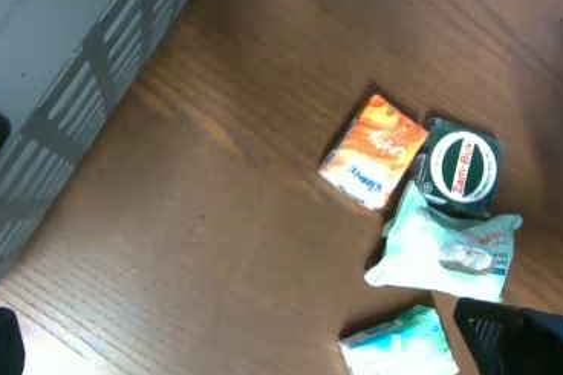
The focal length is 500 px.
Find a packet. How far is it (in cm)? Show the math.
Pixel: (445, 254)
Endpoints: (385, 231), (507, 270)
Apparent size = √((507 − 385)² + (270 − 231)²) = 128 px
Physical size ≈ 9.7 cm
Depth = focal length × physical size / apparent size = 500 × 9.7 / 128 = 37.9 cm
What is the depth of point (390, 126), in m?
0.376
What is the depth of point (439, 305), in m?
0.395
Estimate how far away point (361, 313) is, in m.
0.384
